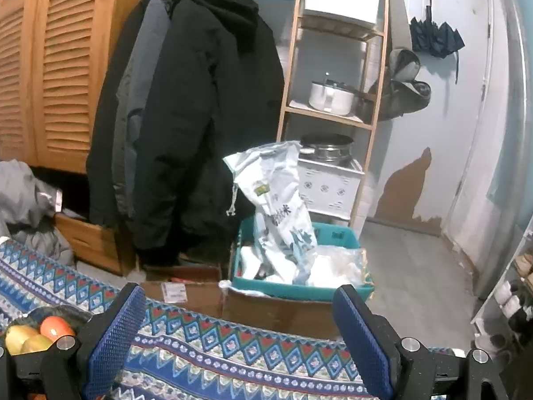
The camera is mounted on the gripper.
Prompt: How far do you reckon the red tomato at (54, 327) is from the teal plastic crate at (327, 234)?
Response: 29.8 inches

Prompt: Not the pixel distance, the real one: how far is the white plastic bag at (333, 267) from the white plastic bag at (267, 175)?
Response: 11.1 inches

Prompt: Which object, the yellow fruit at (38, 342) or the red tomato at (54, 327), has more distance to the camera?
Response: The red tomato

